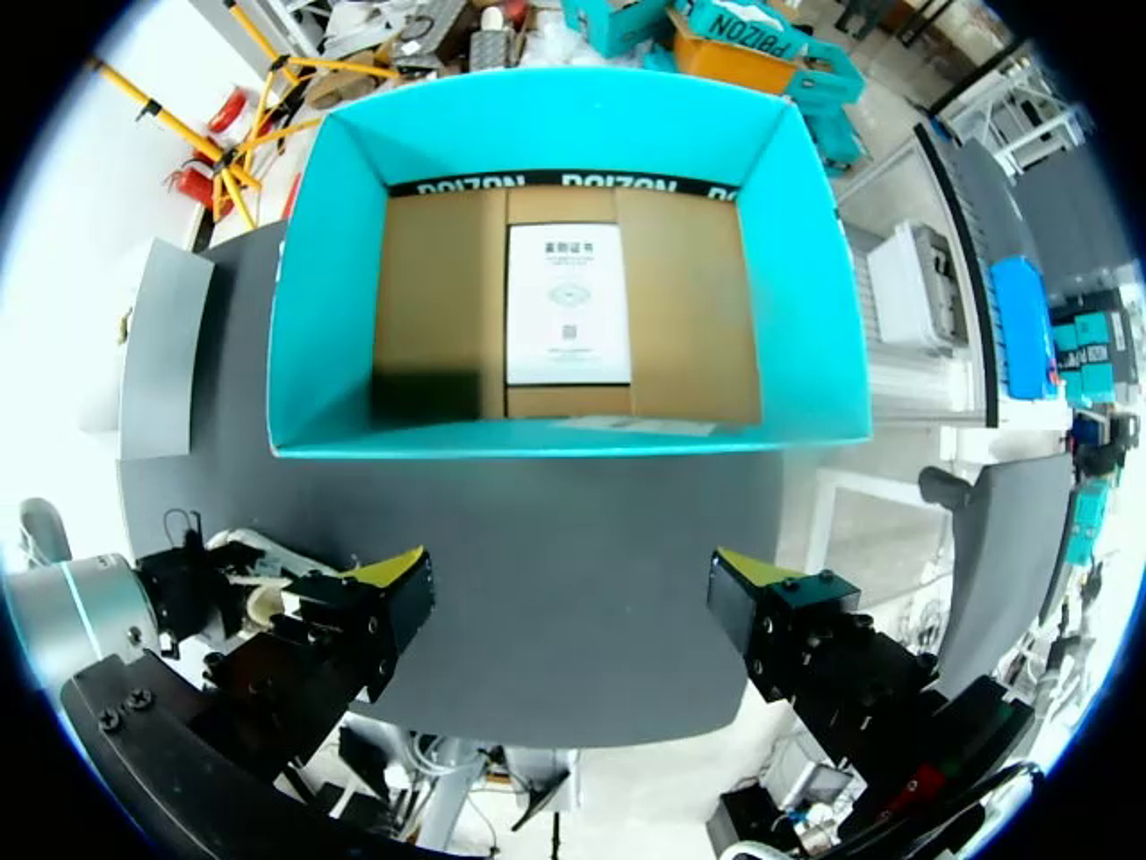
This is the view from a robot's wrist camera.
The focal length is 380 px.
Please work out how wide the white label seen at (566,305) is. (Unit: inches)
4.4 inches.
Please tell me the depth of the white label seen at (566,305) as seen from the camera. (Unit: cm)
34.4 centimetres.
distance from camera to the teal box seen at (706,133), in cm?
24.5 centimetres.
